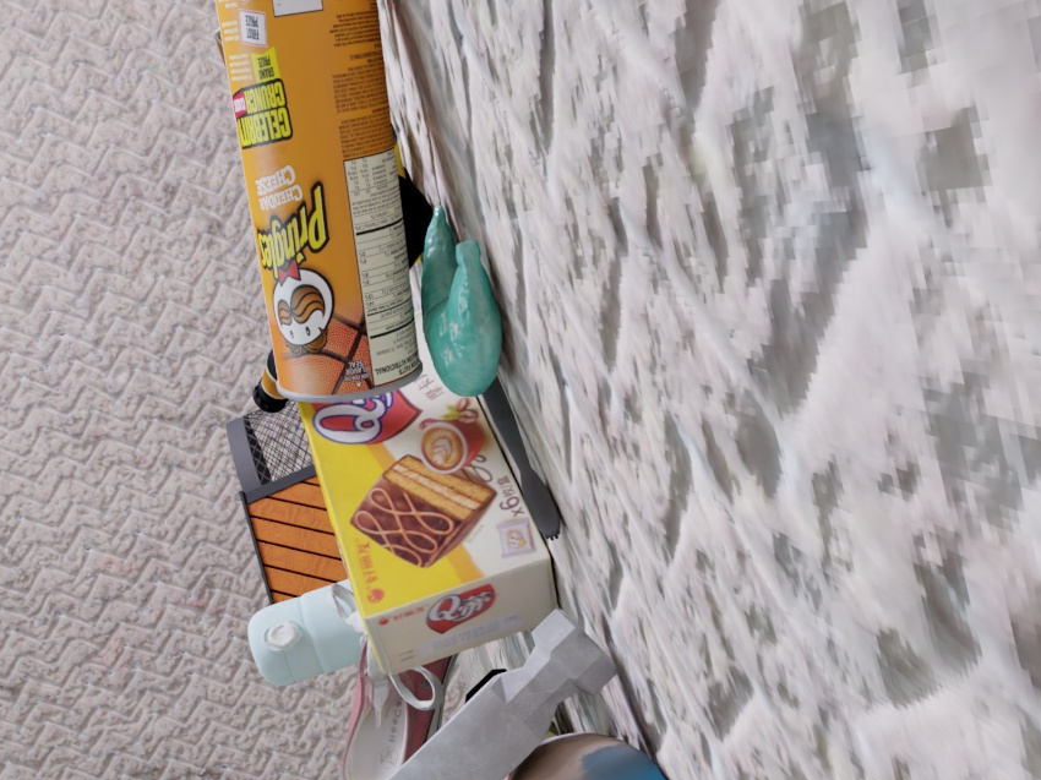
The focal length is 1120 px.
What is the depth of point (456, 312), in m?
0.53
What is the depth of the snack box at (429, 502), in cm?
69.8
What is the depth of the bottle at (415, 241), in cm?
66.4
